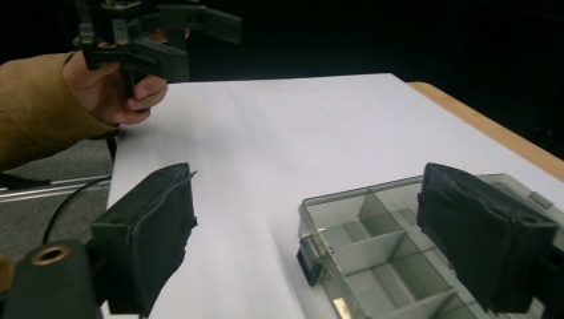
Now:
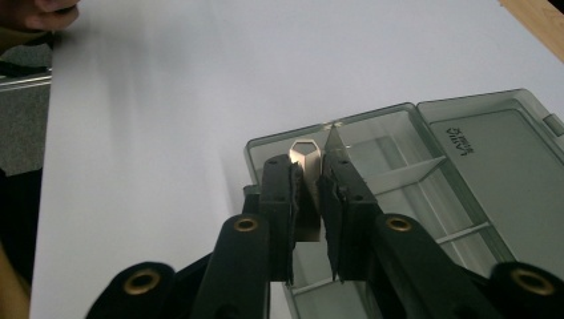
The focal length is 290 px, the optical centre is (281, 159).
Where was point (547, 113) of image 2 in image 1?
[530, 191]
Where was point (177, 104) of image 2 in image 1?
[225, 182]
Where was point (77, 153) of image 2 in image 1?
hidden
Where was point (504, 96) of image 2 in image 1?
[492, 178]
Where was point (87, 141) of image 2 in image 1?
hidden
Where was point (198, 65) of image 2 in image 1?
[240, 155]
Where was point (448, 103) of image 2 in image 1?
hidden
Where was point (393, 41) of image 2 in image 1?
[392, 142]
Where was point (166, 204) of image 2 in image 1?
[222, 263]
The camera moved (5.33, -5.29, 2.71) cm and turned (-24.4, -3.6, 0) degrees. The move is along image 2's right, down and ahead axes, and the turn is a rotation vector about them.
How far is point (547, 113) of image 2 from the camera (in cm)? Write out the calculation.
Same point in image 1: (530, 191)
Lens distortion: small
Without the rotation = (530, 191) rotated by (24.4, 3.6, 0) degrees = (577, 62)
Disparity in y = 62 − 113 = -51 px
Pixels from centre = 62 − 159 = -97 px
Depth = (focal length × move down − pixels from centre × move ahead) / disparity = (290 × (-5.29) − (-97) × 2.71) / (-51) = (-1534.1 − (-262.87)) / (-51) = -1271.23 / (-51) = 24.9 cm
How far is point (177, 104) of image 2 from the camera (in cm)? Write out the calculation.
Same point in image 1: (225, 182)
Lens distortion: small
Without the rotation = (225, 182) rotated by (24.4, 3.6, 0) degrees = (241, 55)
Disparity in x = 241 − 177 = 64 px
Pixels from centre = 241 − 281 = -40 px
Depth = (focal length × move right − pixels from centre × move ahead) / disparity = (290 × 5.33 − (-40) × 2.71) / 64 = (1545.7 − (-108.4)) / 64 = 1654.1 / 64 = 25.8 cm
